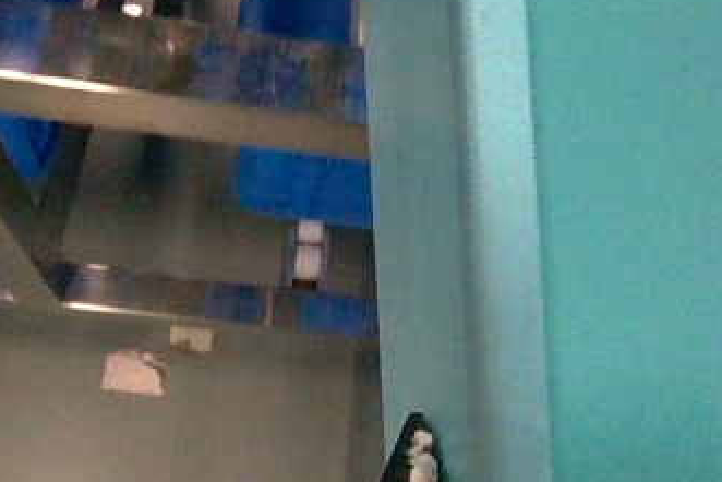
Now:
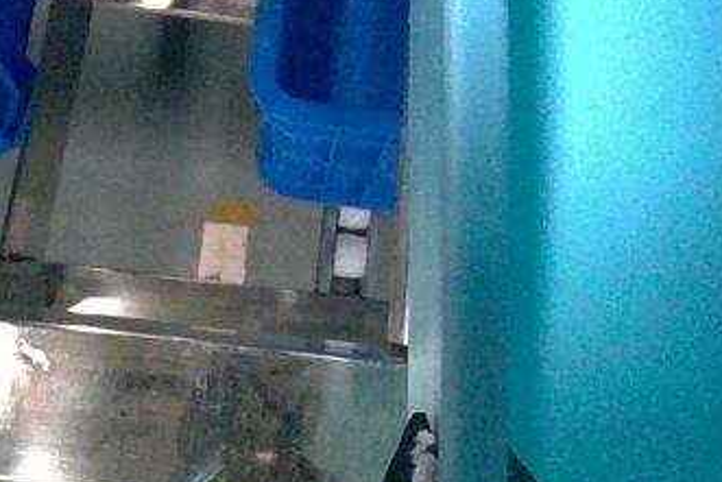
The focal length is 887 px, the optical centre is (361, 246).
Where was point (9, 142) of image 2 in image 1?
[39, 167]
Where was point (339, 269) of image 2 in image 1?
[298, 272]
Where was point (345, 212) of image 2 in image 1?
[303, 227]
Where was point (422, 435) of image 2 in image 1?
on the gripper
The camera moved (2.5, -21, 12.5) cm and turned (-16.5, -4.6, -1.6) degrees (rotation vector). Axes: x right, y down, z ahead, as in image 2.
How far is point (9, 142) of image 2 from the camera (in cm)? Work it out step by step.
In image 1: (39, 167)
Lens distortion: small
Without the rotation = (39, 167) rotated by (16.5, 4.6, 1.6) degrees = (104, -108)
Parallax in y = -108 - 142 = -250 px
Pixels from centre = -108 - 246 = -354 px
Depth = (focal length × move down - pixels from centre × move ahead) / parallax = (887 × (-21) - (-354) × 12.5) / (-250) = (-18627 - (-4425)) / (-250) = -14202 / (-250) = 56.8 cm
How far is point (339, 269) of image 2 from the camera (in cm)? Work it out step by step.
In image 1: (298, 272)
Lens distortion: small
Without the rotation = (298, 272) rotated by (16.5, 4.6, 1.6) degrees = (372, 11)
Parallax in y = 11 - 269 = -258 px
Pixels from centre = 11 - 246 = -235 px
Depth = (focal length × move down - pixels from centre × move ahead) / parallax = (887 × (-21) - (-235) × 12.5) / (-258) = (-18627 - (-2937.5)) / (-258) = -15689.5 / (-258) = 60.8 cm
